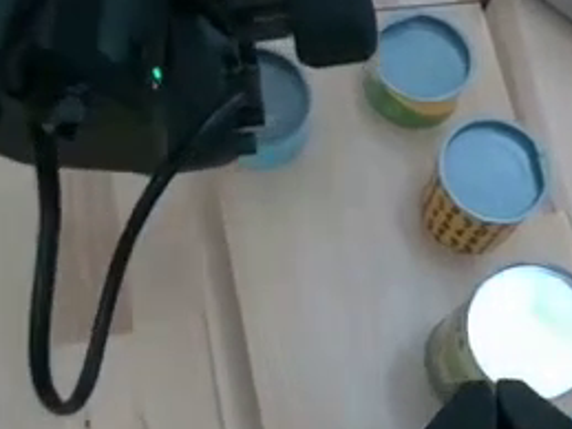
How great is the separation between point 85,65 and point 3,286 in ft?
0.975

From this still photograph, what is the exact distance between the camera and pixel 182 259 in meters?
0.475

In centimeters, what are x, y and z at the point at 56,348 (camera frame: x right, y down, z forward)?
(-13.4, 8.1, 45.5)

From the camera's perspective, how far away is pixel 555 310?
322 millimetres

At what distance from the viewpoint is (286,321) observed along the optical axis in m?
0.420

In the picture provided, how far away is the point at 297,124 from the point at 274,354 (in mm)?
135

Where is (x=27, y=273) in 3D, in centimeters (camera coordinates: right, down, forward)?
(-15.4, 3.7, 47.1)

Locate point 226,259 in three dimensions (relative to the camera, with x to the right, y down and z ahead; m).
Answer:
(-0.036, 0.030, 0.475)

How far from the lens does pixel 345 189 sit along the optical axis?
449 mm

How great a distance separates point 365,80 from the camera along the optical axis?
18.29 inches

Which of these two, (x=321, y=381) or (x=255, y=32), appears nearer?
(x=255, y=32)

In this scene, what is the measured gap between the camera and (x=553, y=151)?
50.7cm

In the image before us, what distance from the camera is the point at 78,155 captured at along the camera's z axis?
25.0cm

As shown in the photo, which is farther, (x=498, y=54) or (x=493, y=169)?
(x=498, y=54)

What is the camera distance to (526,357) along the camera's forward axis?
1.032ft

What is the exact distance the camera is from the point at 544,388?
0.309 meters

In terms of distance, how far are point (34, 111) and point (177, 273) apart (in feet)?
0.840

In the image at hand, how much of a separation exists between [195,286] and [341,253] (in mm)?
98

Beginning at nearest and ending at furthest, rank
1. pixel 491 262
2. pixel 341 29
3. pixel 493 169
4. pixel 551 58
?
1. pixel 341 29
2. pixel 493 169
3. pixel 491 262
4. pixel 551 58

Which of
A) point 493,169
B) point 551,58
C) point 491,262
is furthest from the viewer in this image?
point 551,58

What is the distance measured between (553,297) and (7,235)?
33.3cm

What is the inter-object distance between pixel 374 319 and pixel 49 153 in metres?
0.230

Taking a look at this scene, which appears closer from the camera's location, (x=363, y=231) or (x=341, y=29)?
(x=341, y=29)
